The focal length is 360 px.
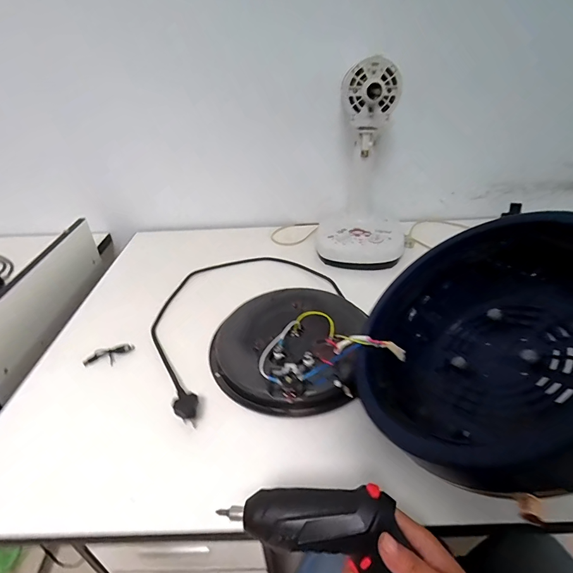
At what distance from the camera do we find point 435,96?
2.251 ft

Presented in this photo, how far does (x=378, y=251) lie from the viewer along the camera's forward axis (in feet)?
2.43

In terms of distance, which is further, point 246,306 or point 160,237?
point 160,237

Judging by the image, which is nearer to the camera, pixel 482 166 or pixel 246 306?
pixel 246 306

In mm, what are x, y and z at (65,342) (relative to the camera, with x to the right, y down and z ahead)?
(-371, 94, 605)

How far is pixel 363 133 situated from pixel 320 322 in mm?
407

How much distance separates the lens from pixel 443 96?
0.67m

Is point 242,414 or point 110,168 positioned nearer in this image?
point 242,414

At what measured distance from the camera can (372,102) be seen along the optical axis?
658 mm

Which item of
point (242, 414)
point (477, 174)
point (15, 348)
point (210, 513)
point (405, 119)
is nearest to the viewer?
point (210, 513)

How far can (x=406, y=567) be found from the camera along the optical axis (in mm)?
253

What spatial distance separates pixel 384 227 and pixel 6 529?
80.7 centimetres

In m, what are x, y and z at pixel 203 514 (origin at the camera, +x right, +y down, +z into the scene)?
(-0.087, 0.239, 0.377)

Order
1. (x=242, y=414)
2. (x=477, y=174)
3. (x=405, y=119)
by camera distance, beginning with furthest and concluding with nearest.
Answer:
1. (x=477, y=174)
2. (x=405, y=119)
3. (x=242, y=414)

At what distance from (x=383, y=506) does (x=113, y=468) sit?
317 millimetres

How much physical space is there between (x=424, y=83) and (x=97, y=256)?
784mm

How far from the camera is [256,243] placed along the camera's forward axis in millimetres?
873

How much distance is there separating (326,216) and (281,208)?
0.429 ft

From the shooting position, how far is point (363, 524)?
0.27 meters

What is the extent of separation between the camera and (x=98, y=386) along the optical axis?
525 millimetres

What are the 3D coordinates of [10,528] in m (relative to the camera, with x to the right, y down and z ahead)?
(-0.284, 0.249, 0.370)

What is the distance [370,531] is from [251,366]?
26.0 cm

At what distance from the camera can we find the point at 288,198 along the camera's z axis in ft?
3.17
